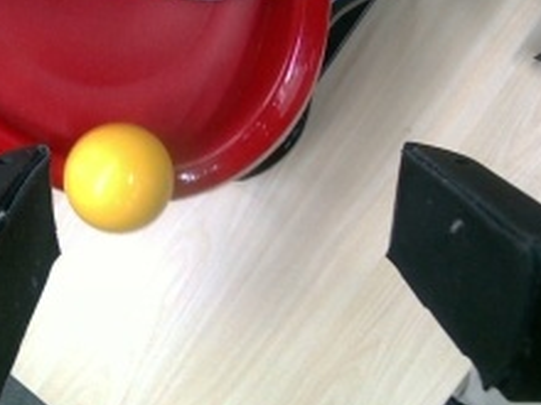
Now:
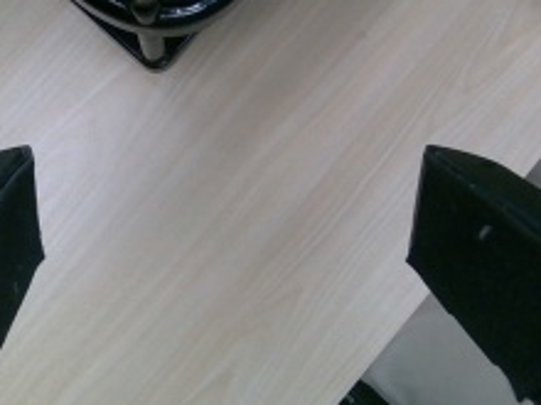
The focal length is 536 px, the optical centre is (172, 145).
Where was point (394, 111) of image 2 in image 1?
hidden
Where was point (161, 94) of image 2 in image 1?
[249, 197]
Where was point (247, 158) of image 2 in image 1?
[323, 239]
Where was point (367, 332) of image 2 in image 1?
[442, 372]
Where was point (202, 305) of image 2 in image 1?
[302, 356]
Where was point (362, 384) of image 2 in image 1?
[468, 403]
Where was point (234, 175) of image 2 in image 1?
[315, 253]
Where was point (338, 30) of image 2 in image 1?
[386, 129]
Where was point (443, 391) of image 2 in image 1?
out of view
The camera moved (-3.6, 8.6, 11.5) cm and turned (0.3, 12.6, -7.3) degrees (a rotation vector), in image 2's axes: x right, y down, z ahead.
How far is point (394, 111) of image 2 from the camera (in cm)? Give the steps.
In image 1: hidden, so can't triangulate
Depth by eye ≈ 37.2 cm
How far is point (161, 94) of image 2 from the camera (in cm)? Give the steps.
In image 1: (249, 197)
Lens distortion: small
Without the rotation = (249, 197) rotated by (-0.3, -12.6, 7.3) degrees = (123, 201)
Shift in y = 201 − 94 = 107 px
Pixels from centre = 201 − 145 = 56 px
Depth = (focal length × move down − pixels from centre × move ahead) / shift = (536 × 8.6 − 56 × 11.5) / 107 = (4609.6 − 644) / 107 = 3965.6 / 107 = 37.1 cm
